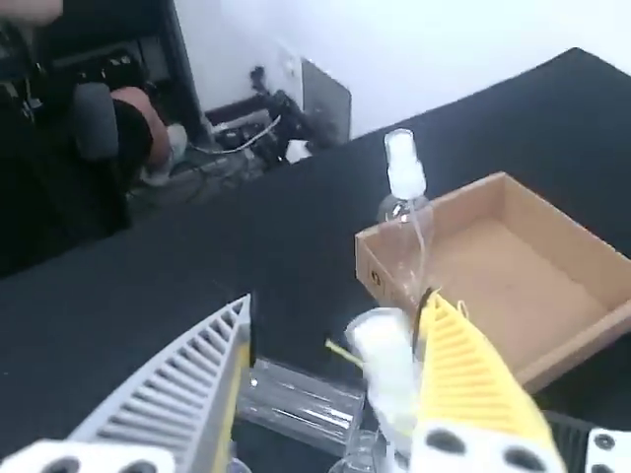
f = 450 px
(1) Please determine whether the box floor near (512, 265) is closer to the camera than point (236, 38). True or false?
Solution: true
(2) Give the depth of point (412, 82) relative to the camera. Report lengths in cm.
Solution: Its depth is about 100.4 centimeters.
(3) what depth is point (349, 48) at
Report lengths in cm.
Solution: About 115.6 centimeters.
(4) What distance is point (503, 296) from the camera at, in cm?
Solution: Around 37.4 centimeters.
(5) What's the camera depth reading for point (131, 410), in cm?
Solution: I'd say 8.3 centimeters.
